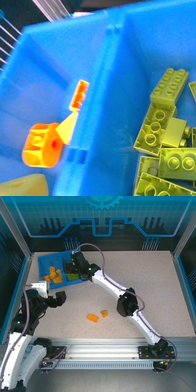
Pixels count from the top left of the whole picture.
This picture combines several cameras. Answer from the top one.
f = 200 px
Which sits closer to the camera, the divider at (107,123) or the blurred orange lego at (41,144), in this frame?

The divider, I think.

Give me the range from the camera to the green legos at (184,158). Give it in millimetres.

188 mm from the camera.

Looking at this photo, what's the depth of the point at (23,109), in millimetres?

It's about 293 mm away.

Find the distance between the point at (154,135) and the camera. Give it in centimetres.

The point at (154,135) sits about 23 cm away.

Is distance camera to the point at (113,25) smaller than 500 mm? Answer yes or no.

yes

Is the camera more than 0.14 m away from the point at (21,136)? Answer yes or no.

yes

